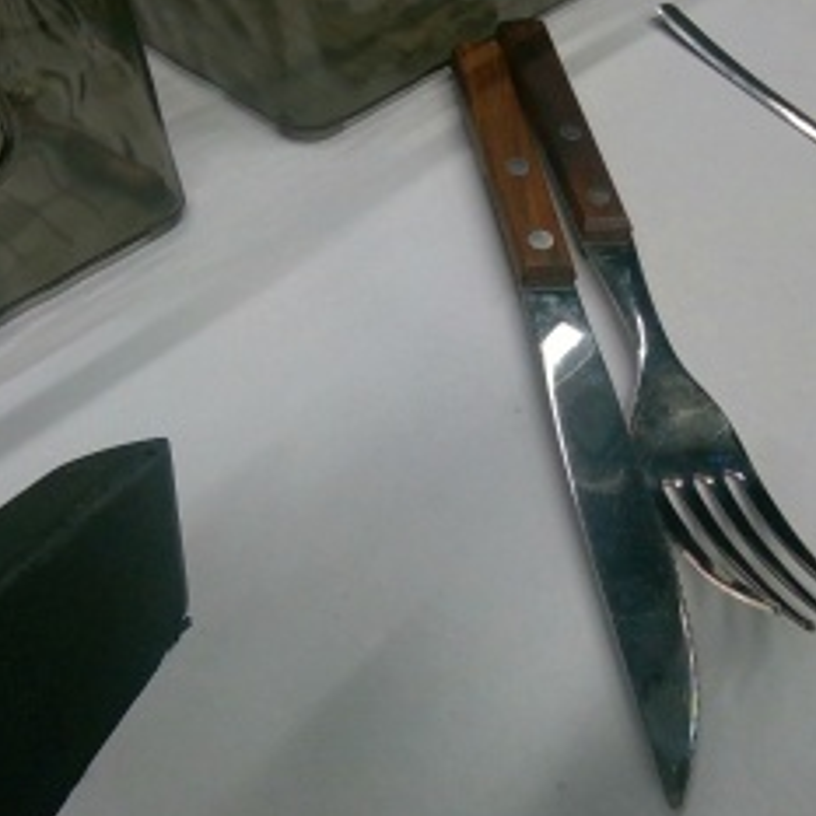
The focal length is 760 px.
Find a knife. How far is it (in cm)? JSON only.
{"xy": [632, 555], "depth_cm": 13.7}
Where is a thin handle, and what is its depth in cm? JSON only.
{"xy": [509, 152], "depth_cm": 19.7}
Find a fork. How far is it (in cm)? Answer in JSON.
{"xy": [733, 537], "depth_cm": 14.1}
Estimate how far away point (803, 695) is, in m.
0.13
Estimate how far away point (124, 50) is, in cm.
15.2
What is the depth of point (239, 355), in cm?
16.4
